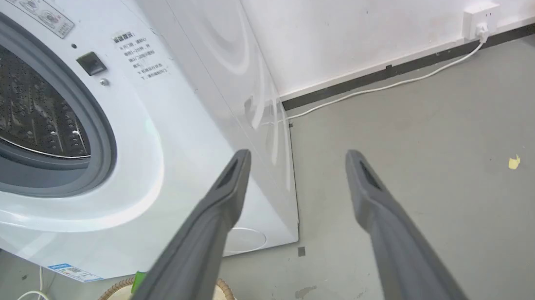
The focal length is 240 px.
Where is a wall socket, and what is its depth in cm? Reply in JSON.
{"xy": [481, 13], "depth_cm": 71.2}
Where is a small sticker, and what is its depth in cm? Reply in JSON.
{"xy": [40, 9], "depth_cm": 21.4}
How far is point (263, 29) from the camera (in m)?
0.731
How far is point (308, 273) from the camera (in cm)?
49.6
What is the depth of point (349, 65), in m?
0.821
